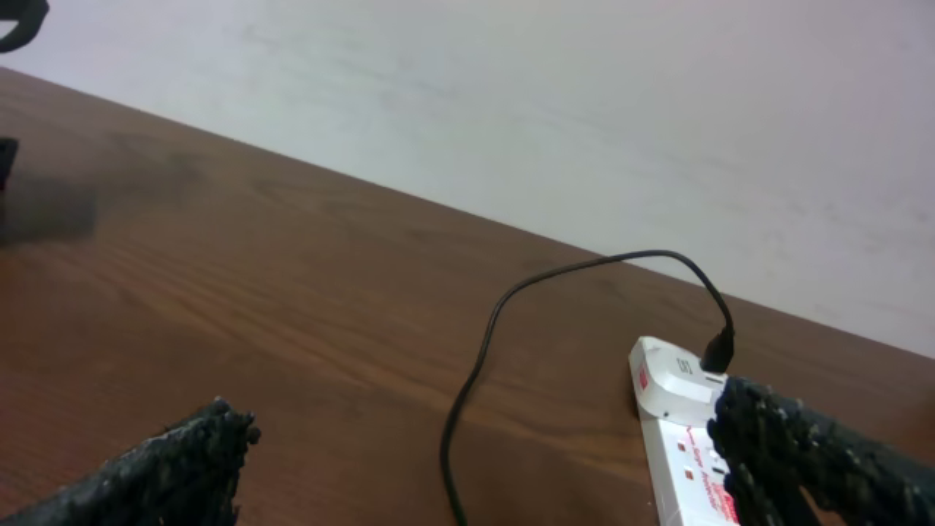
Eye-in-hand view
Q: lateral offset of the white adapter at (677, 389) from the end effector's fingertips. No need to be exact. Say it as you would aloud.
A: One hundred forty-two millimetres right.
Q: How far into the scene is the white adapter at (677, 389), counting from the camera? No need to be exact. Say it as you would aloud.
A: Three hundred seventeen millimetres.
